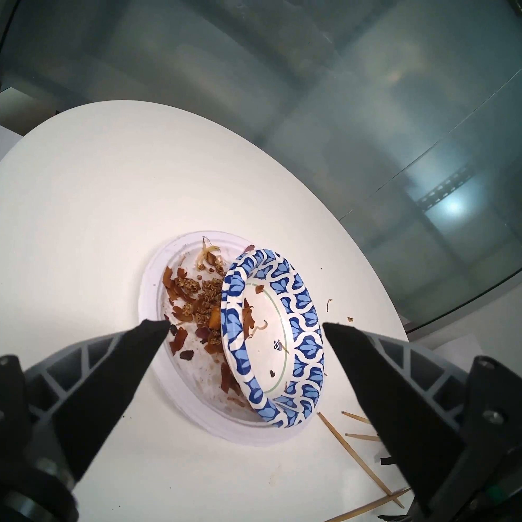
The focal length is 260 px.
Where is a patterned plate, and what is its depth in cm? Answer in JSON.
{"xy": [276, 356], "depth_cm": 30.9}
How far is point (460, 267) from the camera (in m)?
1.29
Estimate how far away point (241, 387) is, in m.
0.19
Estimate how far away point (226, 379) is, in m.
0.25
